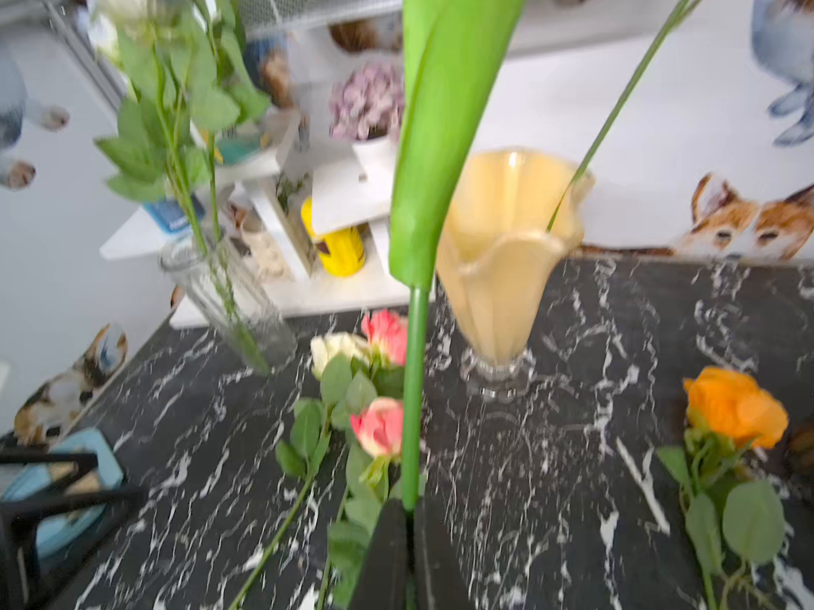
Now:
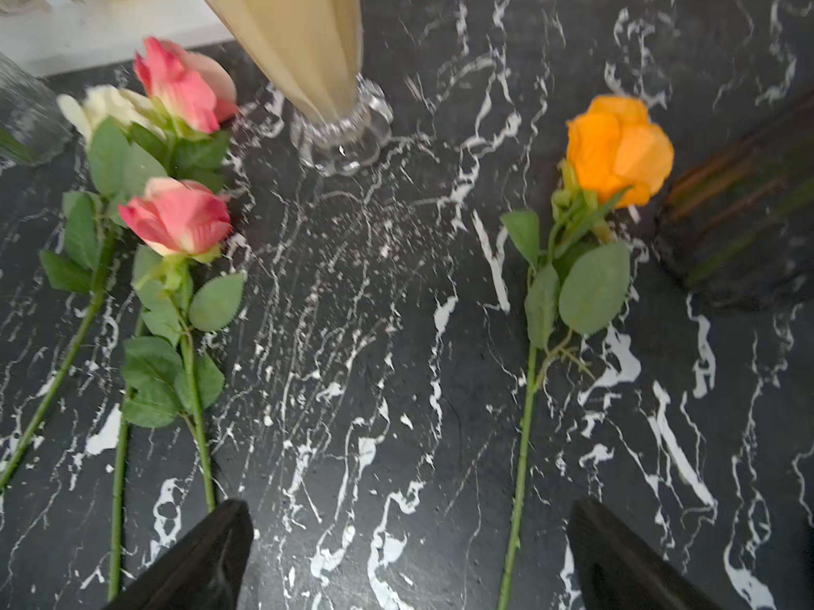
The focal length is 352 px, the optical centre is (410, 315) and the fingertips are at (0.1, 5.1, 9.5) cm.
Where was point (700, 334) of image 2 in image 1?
out of view
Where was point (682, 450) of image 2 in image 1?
out of view
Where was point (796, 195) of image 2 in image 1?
out of view
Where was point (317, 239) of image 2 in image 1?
[485, 450]
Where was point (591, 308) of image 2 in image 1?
[756, 540]
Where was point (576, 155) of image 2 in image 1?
[702, 407]
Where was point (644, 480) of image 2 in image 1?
out of view
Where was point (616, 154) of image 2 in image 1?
[738, 411]
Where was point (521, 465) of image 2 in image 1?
out of view
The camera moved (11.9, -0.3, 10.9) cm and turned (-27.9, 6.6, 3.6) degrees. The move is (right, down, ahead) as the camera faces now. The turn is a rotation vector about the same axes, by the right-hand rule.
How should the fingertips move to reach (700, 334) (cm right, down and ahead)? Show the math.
Match in image 1: out of view, so can't triangulate
Depth: about 24.2 cm
Right of the camera: about 20.1 cm
Down from the camera: about 1.2 cm
Offset = (right, down, depth) - fingertips = (20.1, 1.2, 24.2) - (0.1, 5.1, 9.5) = (20.0, -3.9, 14.7) cm
Between the fingers? no
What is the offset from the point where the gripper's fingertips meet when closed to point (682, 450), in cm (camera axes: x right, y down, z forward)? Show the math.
Match in image 1: out of view, so can't triangulate
Depth: about 22.8 cm
Right of the camera: about 17.7 cm
Down from the camera: about 8.2 cm
Offset = (right, down, depth) - fingertips = (17.7, 8.2, 22.8) - (0.1, 5.1, 9.5) = (17.6, 3.1, 13.3) cm
Between the fingers? no
